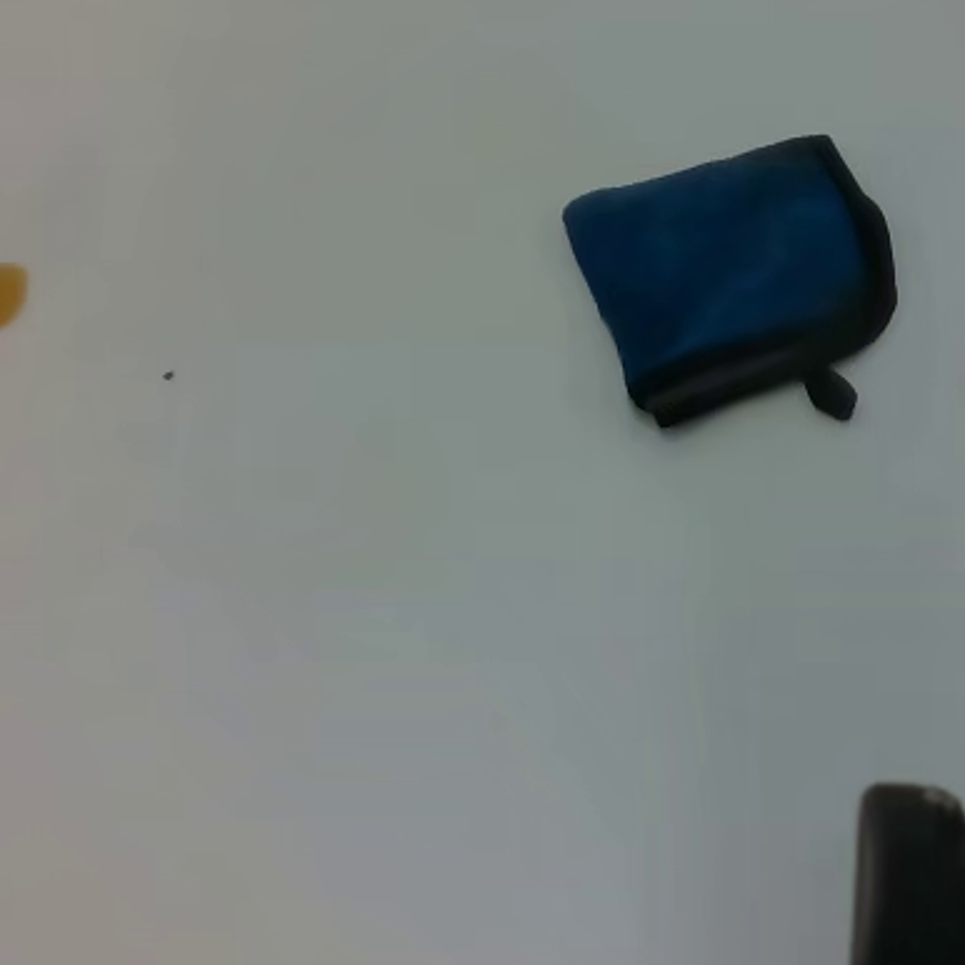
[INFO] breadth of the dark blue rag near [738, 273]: 110mm.
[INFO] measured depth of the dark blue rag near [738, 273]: 572mm.
